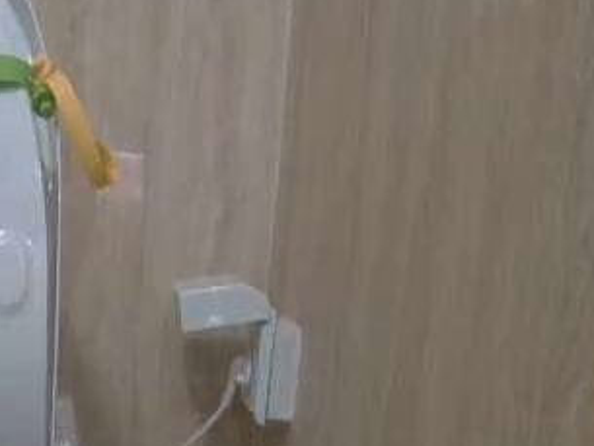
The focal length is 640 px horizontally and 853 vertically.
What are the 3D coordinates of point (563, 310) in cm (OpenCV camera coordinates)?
(14.5, 3.8, 38.3)

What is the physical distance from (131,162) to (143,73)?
0.087 meters

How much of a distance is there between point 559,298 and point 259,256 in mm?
469

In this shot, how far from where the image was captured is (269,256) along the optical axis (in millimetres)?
818

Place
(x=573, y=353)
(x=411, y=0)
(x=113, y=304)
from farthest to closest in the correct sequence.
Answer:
(x=113, y=304) > (x=411, y=0) > (x=573, y=353)

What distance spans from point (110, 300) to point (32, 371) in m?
0.362

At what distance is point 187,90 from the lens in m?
0.811

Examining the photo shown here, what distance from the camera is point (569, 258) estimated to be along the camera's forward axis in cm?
38.5

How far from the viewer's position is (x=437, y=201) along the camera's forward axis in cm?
52.1

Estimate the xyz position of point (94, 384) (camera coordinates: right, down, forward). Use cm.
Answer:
(-24.9, 14.8, 74.2)

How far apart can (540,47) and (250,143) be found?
17.40 inches

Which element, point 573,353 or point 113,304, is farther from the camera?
point 113,304

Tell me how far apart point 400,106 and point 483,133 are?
12.8cm

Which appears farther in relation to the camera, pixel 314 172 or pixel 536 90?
pixel 314 172

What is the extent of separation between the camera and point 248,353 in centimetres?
78.4

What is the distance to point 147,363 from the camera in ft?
2.499

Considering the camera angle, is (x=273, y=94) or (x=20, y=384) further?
(x=273, y=94)

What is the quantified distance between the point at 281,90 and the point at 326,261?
220 millimetres

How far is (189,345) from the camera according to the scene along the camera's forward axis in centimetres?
77.7

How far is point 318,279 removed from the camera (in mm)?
715

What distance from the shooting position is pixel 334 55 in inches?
29.76

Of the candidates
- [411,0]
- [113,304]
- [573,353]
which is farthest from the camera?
[113,304]

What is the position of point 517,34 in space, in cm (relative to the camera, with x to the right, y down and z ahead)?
(13.9, -9.0, 46.1)
